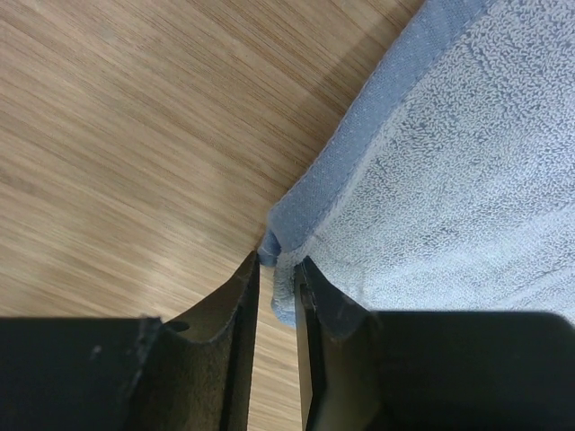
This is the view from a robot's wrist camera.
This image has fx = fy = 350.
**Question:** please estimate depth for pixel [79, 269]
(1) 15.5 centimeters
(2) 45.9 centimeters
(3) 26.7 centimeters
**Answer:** (1)

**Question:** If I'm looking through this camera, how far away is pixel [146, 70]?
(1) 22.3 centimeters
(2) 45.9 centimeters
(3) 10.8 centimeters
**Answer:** (3)

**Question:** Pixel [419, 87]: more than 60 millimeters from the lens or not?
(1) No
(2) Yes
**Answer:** (2)

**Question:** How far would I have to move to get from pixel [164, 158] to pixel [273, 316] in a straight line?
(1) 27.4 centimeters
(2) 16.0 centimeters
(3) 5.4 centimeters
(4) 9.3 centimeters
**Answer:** (4)

